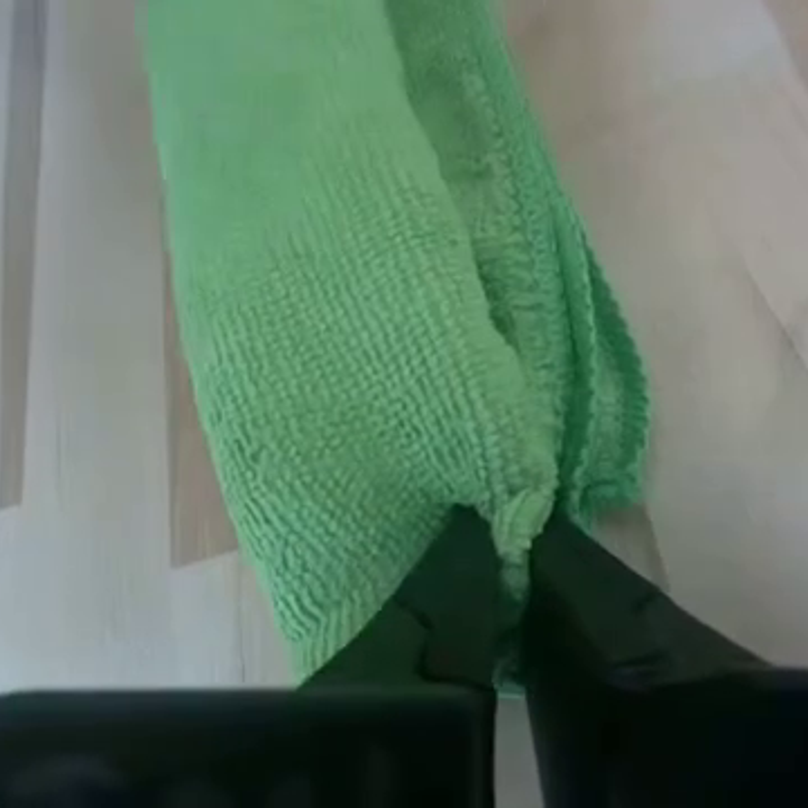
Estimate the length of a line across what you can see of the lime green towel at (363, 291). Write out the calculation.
True size ≈ 7.1 cm
Endpoints: (188, 351), (577, 220)
Size in pixels = sqrt((577 - 188)^2 + (351 - 220)^2) = 410 px
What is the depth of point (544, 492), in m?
0.10
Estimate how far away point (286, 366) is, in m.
0.12
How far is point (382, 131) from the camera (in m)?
0.13
